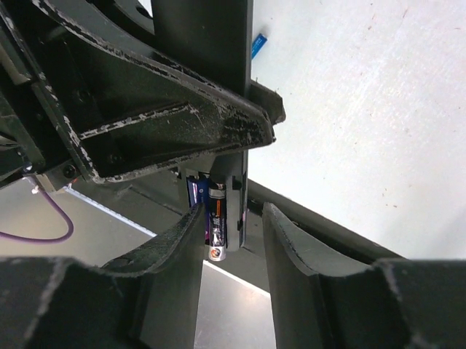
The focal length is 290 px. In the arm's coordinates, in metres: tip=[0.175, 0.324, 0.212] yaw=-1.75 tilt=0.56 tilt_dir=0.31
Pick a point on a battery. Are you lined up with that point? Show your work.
Battery: pixel (216, 218)
Spot straight below the gripper: (234, 206)
Error right in the picture ~ -0.010 m
Error up in the picture ~ -0.007 m
Picture right, in the arm's axes = (cos(yaw), sin(yaw)) = (cos(-1.75), sin(-1.75)) = (-0.178, -0.984)
Picture up, in the arm's axes = (-sin(yaw), cos(yaw)) = (0.984, -0.178)
Move = error right * picture right + error up * picture up = -0.010 * (-0.178, -0.984) + (-0.007) * (0.984, -0.178) = (-0.005, 0.011) m
Goal = tip + move = (0.175, 0.324) + (-0.005, 0.011) = (0.170, 0.335) m
Distance to move = sqrt((-0.005)**2 + 0.011**2) = 0.012 m
Lined up (within 0.02 m)? 0.012 < 0.02, so yes
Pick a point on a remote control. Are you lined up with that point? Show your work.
Remote control: pixel (210, 44)
Spot straight below the gripper: (234, 206)
Error right in the picture ~ -0.005 m
Error up in the picture ~ 0.078 m
Picture right, in the arm's axes = (cos(yaw), sin(yaw)) = (cos(-1.75), sin(-1.75)) = (-0.178, -0.984)
Picture up, in the arm's axes = (-sin(yaw), cos(yaw)) = (0.984, -0.178)
Move = error right * picture right + error up * picture up = -0.005 * (-0.178, -0.984) + 0.078 * (0.984, -0.178) = (0.078, -0.009) m
Goal = tip + move = (0.175, 0.324) + (0.078, -0.009) = (0.253, 0.315) m
Distance to move = sqrt(0.078**2 + (-0.009)**2) = 0.079 m
Lined up (within 0.02 m)? 0.079 >= 0.02, so no
